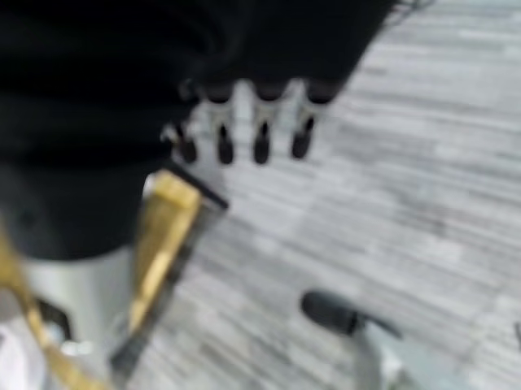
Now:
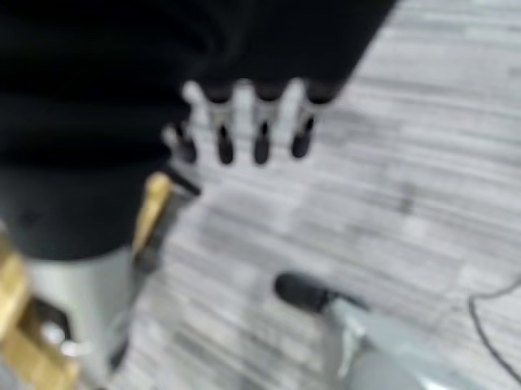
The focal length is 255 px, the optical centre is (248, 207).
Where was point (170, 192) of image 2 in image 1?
[201, 206]
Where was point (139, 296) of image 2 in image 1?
[169, 306]
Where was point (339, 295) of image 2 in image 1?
[368, 318]
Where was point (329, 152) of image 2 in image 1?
[358, 171]
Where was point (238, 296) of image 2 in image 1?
[265, 312]
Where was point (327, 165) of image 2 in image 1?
[357, 184]
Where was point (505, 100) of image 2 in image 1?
out of view
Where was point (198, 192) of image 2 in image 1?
[226, 206]
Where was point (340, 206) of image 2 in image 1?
[370, 226]
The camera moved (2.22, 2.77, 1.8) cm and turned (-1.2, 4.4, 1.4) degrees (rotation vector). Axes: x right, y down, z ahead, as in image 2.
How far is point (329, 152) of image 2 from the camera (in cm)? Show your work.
Same point in image 1: (358, 171)
Lens distortion: small
Corrected for the turn = (358, 171) rotated by (1.2, -4.4, -1.4) degrees = (335, 164)
Shift in y = 164 - 152 = 12 px
Pixels from centre = 164 - 207 = -43 px
Depth = (focal length * move down - pixels from centre * move ahead) / shift = (255 * 2.77 - (-43) * 1.8) / 12 = (706.35 - (-77.4)) / 12 = 783.75 / 12 = 65.3 cm
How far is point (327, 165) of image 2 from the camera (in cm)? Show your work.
Same point in image 1: (357, 184)
Lens distortion: small
Corrected for the turn = (357, 184) rotated by (1.2, -4.4, -1.4) degrees = (334, 177)
Shift in y = 177 - 165 = 12 px
Pixels from centre = 177 - 207 = -30 px
Depth = (focal length * move down - pixels from centre * move ahead) / shift = (255 * 2.77 - (-30) * 1.8) / 12 = (706.35 - (-54)) / 12 = 760.35 / 12 = 63.4 cm
